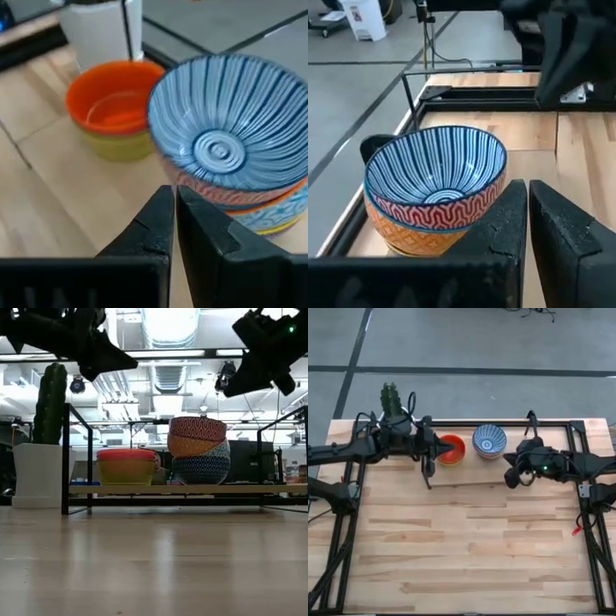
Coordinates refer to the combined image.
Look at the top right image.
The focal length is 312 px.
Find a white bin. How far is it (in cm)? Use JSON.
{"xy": [366, 10], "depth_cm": 341.2}
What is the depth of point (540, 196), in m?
0.090
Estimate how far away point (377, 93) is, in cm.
260.7
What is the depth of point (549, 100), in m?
0.264
